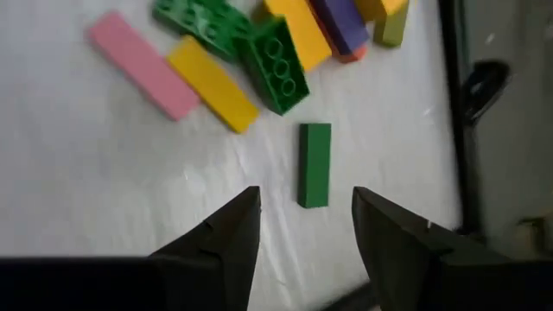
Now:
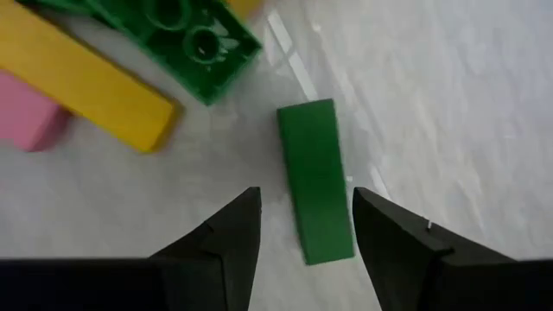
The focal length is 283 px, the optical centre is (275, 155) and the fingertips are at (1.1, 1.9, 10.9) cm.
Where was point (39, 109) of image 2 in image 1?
[193, 97]
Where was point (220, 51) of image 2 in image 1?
[292, 91]
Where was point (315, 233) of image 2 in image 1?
[312, 190]
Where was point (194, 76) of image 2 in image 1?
[278, 100]
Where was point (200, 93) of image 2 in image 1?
[281, 108]
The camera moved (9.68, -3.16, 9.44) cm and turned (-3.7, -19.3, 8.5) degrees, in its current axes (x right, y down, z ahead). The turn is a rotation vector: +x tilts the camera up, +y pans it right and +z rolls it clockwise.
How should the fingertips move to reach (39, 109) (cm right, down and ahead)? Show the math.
In image 1: (193, 97)
Lens distortion: small
Without the rotation = (193, 97) rotated by (3.7, 19.3, -8.5) degrees = (281, 86)
Disparity in x = 281 − 39 = 242 px
Pixels from centre = 281 − 275 = 6 px
Depth = (focal length × move right − pixels from centre × move ahead) / disparity = (283 × 9.68 − 6 × 9.44) / 242 = (2739.44 − 56.64) / 242 = 2682.8 / 242 = 11.1 cm
Right of the camera = (x − centre x) × depth / focal length = (39 − 275) × 11.1 / 283 = -9.3 cm
Down from the camera = (y − centre y) × depth / focal length = (109 − 155) × 11.1 / 283 = -1.8 cm
Offset = (right, down, depth) − fingertips = (-9.3, -1.8, 11.1) − (1.1, 1.9, 10.9) = (-10.4, -3.7, 0.2) cm
Between the fingers? no
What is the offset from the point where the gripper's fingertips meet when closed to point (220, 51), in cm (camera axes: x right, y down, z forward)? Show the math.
In image 1: (292, 91)
Lens distortion: small
Without the rotation = (292, 91) rotated by (3.7, 19.3, -8.5) degrees = (382, 56)
Disparity in x = 382 − 220 = 162 px
Pixels from centre = 382 − 275 = 107 px
Depth = (focal length × move right − pixels from centre × move ahead) / disparity = (283 × 9.68 − 107 × 9.44) / 162 = (2739.44 − 1010.08) / 162 = 1729.36 / 162 = 10.7 cm
Right of the camera = (x − centre x) × depth / focal length = (220 − 275) × 10.7 / 283 = -2.1 cm
Down from the camera = (y − centre y) × depth / focal length = (51 − 155) × 10.7 / 283 = -3.9 cm
Offset = (right, down, depth) − fingertips = (-2.1, -3.9, 10.7) − (1.1, 1.9, 10.9) = (-3.2, -5.8, -0.2) cm
Between the fingers? no
